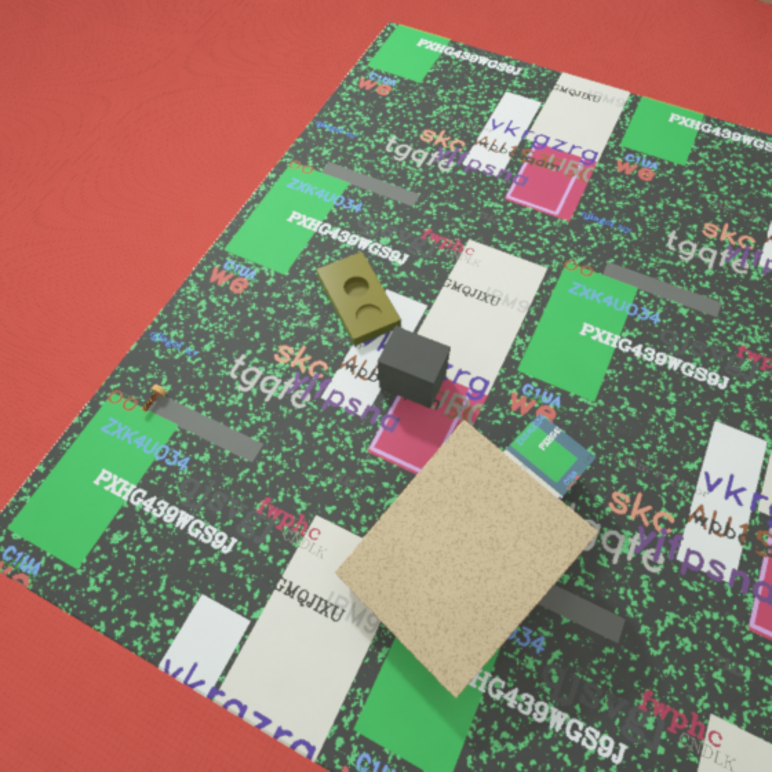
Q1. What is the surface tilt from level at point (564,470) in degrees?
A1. 0 degrees

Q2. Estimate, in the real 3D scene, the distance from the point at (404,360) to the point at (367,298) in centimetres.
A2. 9.5 centimeters

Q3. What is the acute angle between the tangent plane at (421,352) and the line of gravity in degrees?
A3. 90 degrees

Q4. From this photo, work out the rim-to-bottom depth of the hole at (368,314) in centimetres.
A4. 0.3 centimeters

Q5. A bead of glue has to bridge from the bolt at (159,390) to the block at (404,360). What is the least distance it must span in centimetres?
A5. 17.7 centimeters

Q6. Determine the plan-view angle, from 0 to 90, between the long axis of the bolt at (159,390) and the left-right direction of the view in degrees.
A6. 63 degrees

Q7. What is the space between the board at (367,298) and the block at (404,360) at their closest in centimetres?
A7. 2.3 centimeters

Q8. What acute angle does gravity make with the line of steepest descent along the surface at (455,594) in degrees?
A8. 69 degrees

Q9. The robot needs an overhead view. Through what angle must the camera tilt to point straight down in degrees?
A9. 27 degrees

